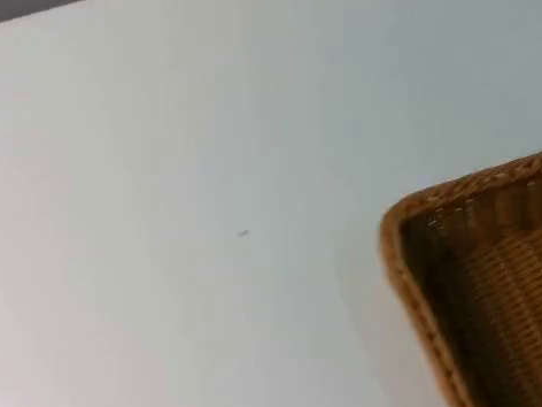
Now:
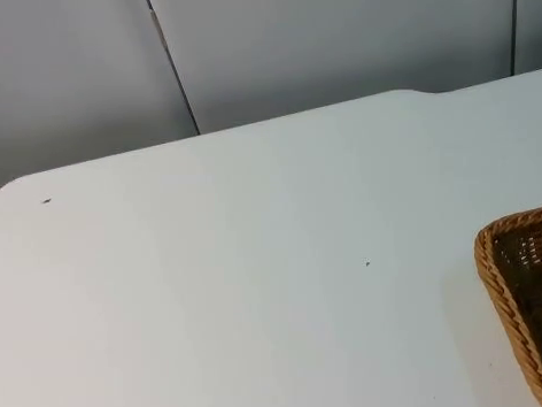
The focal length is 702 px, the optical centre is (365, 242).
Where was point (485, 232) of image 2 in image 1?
[390, 220]
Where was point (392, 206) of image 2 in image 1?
[266, 155]
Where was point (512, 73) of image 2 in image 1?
out of view
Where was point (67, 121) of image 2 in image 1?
out of view
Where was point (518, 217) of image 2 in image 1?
[427, 196]
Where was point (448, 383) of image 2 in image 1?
[357, 401]
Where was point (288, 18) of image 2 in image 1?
out of view
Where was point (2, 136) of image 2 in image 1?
out of view
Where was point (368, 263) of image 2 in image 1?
[246, 242]
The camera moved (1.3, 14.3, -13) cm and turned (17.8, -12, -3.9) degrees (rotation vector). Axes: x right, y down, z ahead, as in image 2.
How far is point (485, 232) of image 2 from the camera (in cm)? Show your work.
Match in image 1: (390, 220)
Lens distortion: small
With the camera's turn undone = (390, 220) rotated by (-17.8, 12, 3.9) degrees = (540, 454)
Disparity in y = 454 − 232 = 222 px
Pixels from centre = 454 − 242 = 212 px
Depth = (focal length × move down − pixels from centre × move ahead) / disparity = (702 × 14.3 − 212 × (-13)) / 222 = (10038.6 − (-2756)) / 222 = 12794.6 / 222 = 57.6 cm
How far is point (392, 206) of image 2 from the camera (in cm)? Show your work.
Match in image 1: (266, 155)
Lens distortion: small
With the camera's turn undone = (266, 155) rotated by (-17.8, 12, 3.9) degrees = (413, 374)
Disparity in y = 374 − 206 = 168 px
Pixels from centre = 374 − 242 = 132 px
Depth = (focal length × move down − pixels from centre × move ahead) / disparity = (702 × 14.3 − 132 × (-13)) / 168 = (10038.6 − (-1716)) / 168 = 11754.6 / 168 = 70.0 cm
